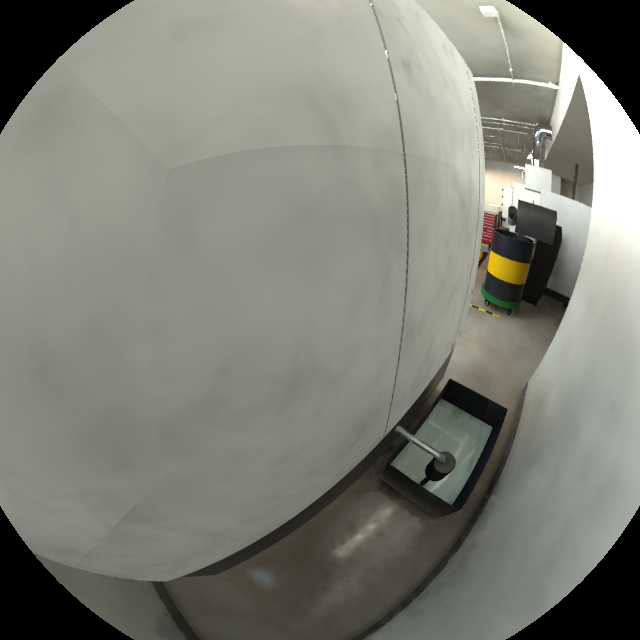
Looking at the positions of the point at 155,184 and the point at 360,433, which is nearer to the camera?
the point at 155,184

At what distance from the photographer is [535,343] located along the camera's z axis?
166.2cm

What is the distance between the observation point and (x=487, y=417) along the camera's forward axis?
1076mm

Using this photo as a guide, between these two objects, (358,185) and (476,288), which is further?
(476,288)

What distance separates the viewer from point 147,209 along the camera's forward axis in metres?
0.110

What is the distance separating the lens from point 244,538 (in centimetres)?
40.5

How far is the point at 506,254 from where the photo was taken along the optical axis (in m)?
1.840

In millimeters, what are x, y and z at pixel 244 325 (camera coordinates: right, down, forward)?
(-72, 5, 205)

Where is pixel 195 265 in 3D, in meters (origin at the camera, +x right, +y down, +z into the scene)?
(-0.098, -0.043, 0.153)

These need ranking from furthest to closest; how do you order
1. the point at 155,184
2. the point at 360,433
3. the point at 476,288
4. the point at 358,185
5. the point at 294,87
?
the point at 476,288 > the point at 360,433 > the point at 358,185 > the point at 294,87 > the point at 155,184

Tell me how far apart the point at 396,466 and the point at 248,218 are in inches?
53.05

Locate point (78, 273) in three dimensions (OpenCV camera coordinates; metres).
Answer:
(-0.169, -0.033, 0.087)

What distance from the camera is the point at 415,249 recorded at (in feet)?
1.250

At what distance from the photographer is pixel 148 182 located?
10.2 cm

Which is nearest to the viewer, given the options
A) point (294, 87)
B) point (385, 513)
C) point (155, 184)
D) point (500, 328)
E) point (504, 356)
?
point (155, 184)

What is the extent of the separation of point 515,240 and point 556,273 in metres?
1.272

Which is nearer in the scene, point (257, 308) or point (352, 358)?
point (257, 308)

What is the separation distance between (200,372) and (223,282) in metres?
0.089

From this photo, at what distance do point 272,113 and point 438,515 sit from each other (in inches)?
59.35

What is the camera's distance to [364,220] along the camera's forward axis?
0.261 m

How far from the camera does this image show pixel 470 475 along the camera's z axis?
841 millimetres

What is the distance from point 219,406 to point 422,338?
22.17 inches

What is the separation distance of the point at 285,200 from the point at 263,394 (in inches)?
8.49
